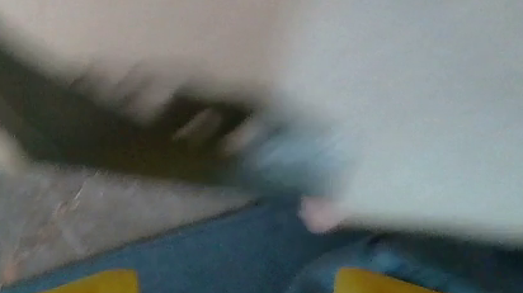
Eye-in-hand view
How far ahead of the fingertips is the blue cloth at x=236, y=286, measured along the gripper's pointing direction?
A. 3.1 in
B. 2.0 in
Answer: A
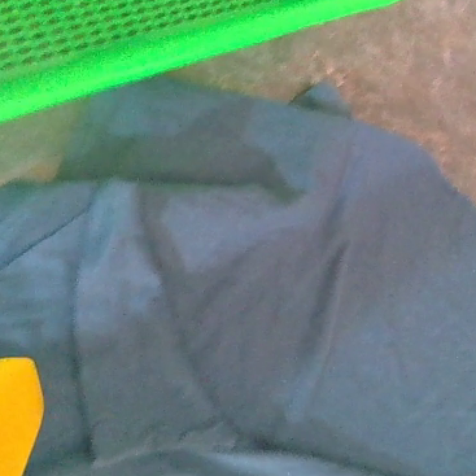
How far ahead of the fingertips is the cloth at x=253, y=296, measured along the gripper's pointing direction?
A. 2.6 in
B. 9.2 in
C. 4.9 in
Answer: B
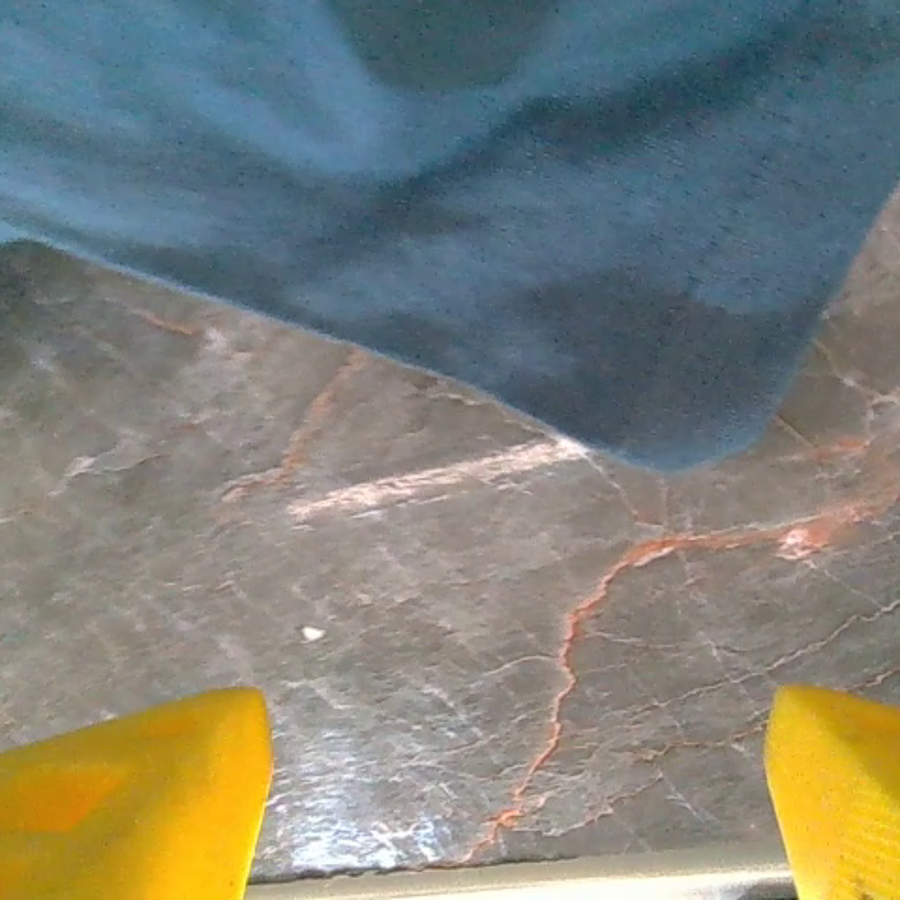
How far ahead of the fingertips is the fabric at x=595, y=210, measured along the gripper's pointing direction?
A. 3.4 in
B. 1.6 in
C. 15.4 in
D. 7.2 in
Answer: B
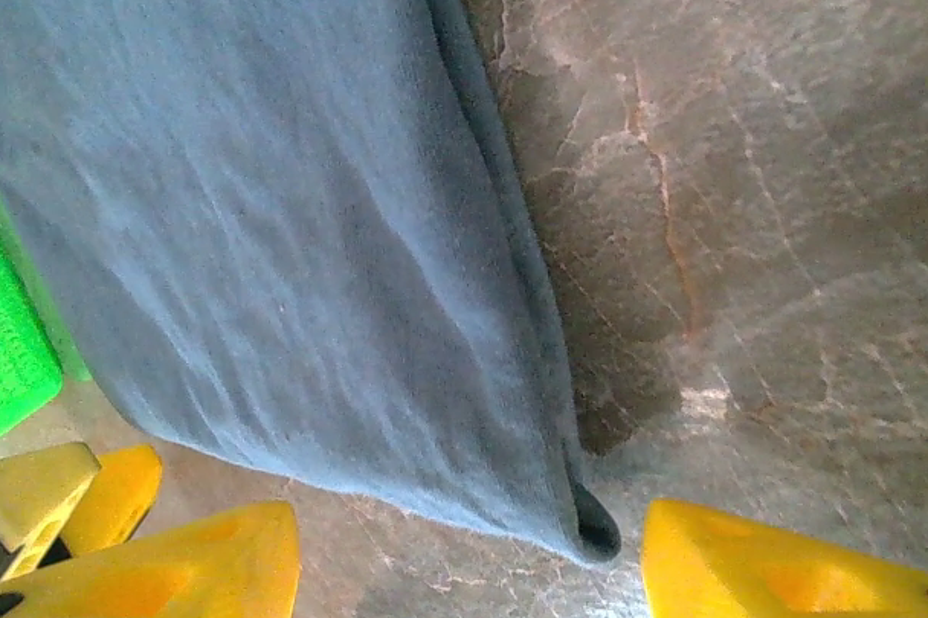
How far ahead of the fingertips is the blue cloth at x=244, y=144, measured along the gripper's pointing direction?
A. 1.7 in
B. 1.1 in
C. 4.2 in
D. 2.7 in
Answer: D
